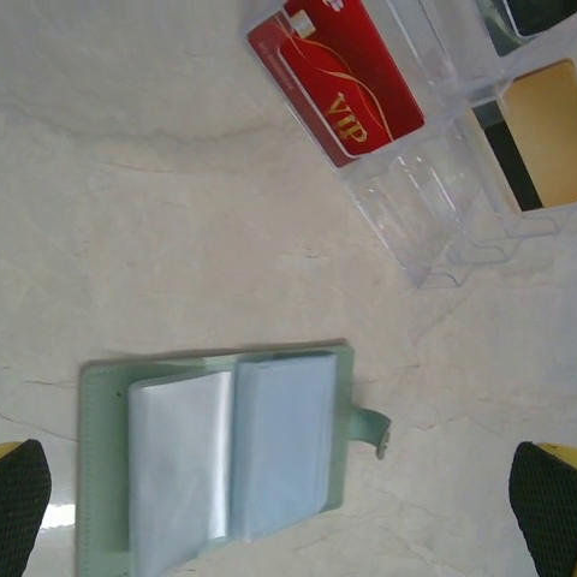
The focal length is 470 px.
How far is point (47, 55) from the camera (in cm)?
18.5
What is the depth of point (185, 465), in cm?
22.8
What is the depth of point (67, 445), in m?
0.204
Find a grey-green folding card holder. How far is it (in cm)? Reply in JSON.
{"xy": [105, 555], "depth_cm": 21.7}
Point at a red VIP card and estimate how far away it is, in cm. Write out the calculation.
Pixel: (321, 48)
Edge pixels: (289, 101), (384, 46)
Span in the image = sqrt((384 - 289)^2 + (101 - 46)^2) = 110 px
Physical span: about 5.4 cm
Distance from the camera = focal length * physical span / span in the image = 470 * 5.4 / 110 = 23.1 cm
